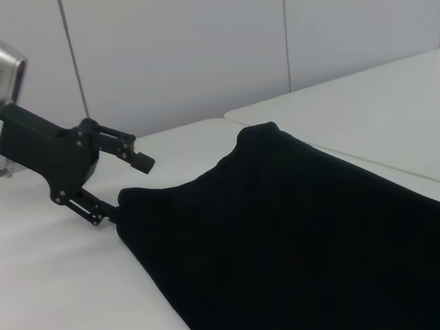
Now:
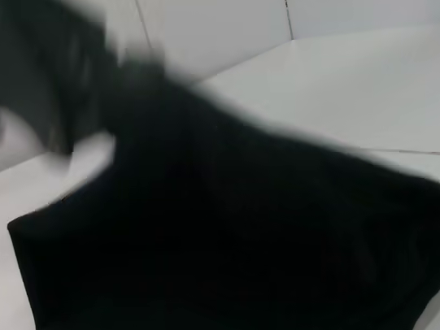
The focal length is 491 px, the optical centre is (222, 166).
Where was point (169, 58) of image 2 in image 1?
[303, 52]
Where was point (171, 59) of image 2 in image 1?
[304, 53]
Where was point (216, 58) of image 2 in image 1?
[353, 57]
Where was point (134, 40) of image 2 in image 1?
[271, 28]
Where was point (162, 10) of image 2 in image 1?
[306, 0]
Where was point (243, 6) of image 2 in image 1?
[394, 5]
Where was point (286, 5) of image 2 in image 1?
out of view
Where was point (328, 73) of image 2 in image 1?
out of view
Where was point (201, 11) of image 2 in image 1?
[347, 6]
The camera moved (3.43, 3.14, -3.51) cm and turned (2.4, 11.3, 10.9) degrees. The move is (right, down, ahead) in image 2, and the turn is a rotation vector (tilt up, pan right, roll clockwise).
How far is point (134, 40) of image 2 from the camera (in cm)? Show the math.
Same point in image 1: (271, 28)
Lens distortion: small
Corrected for the turn = (271, 28) rotated by (-2.4, -11.3, -10.9) degrees = (149, 52)
Shift in x = 149 − 134 = 15 px
Pixels from centre = 149 − 222 = -73 px
Depth = (focal length × move right − pixels from centre × move ahead) / shift = (491 × 3.43 − (-73) × (-3.51)) / 15 = (1684.13 − 256.23) / 15 = 1427.9 / 15 = 95.2 cm
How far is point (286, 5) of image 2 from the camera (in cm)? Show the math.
Same point in image 1: out of view, so can't triangulate
Estimated depth ≈ 117.8 cm
